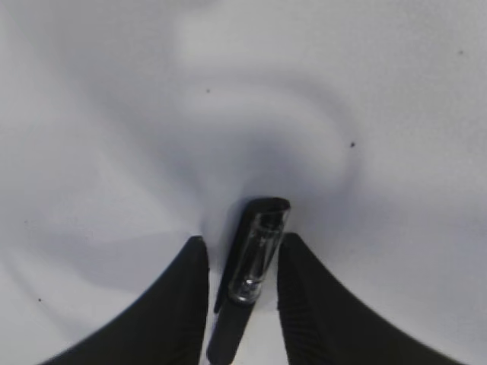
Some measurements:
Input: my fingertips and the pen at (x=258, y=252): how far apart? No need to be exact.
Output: 0.01 metres
